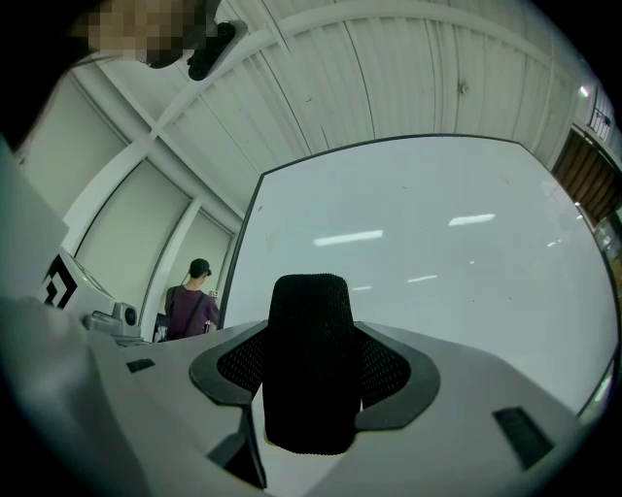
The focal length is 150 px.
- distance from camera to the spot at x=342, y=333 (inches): 3.5
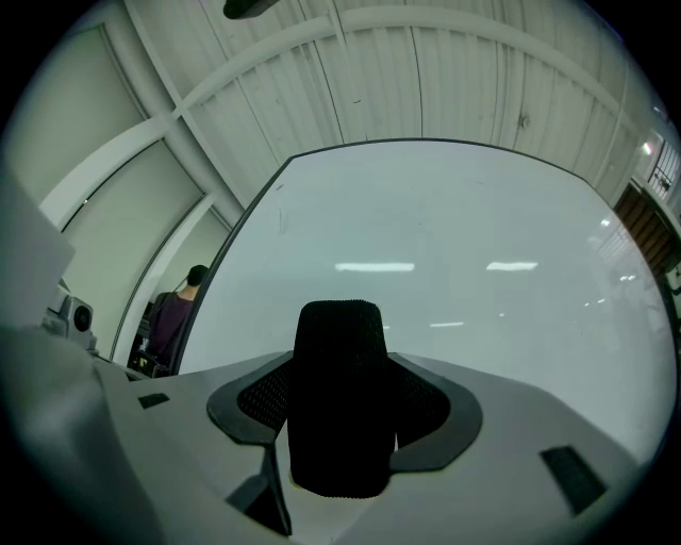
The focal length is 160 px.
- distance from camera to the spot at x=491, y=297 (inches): 4.5
